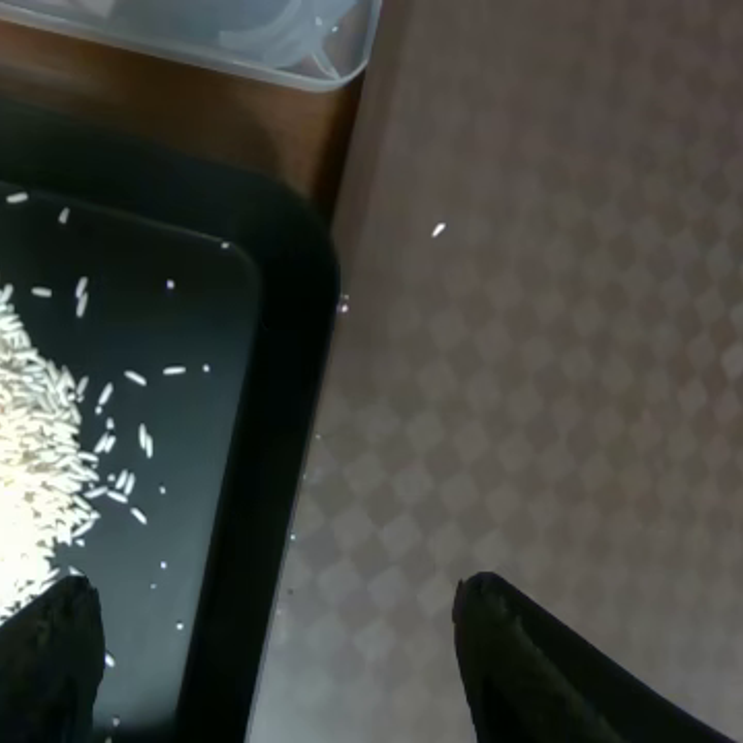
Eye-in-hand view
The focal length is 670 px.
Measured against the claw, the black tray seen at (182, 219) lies left.
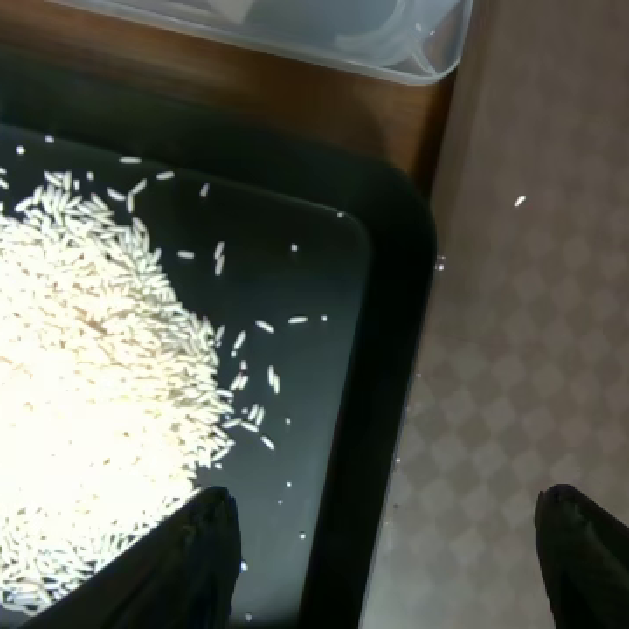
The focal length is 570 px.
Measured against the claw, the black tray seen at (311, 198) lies left.
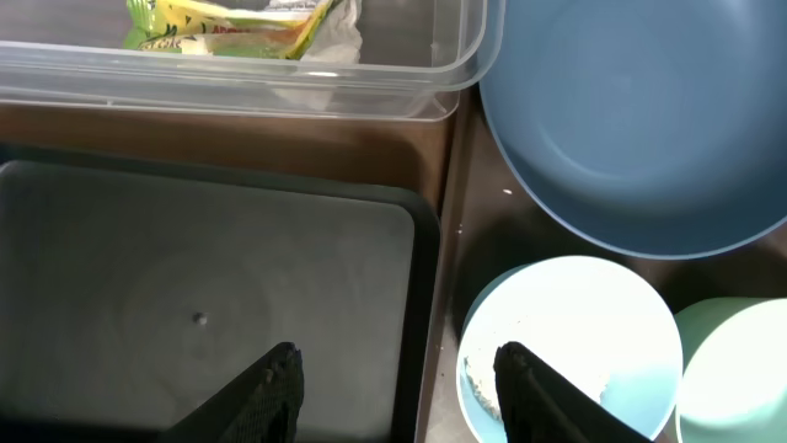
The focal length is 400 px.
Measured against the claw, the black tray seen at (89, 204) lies left.
